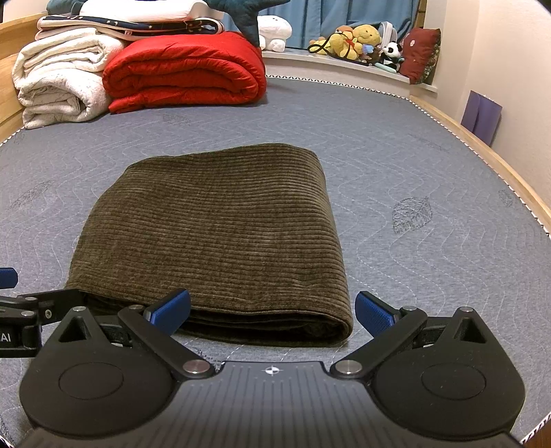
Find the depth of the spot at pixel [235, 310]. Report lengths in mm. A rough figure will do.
201

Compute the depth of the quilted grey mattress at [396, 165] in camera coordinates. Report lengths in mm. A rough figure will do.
552

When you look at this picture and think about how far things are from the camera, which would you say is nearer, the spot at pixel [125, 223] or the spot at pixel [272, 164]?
spot at pixel [125, 223]

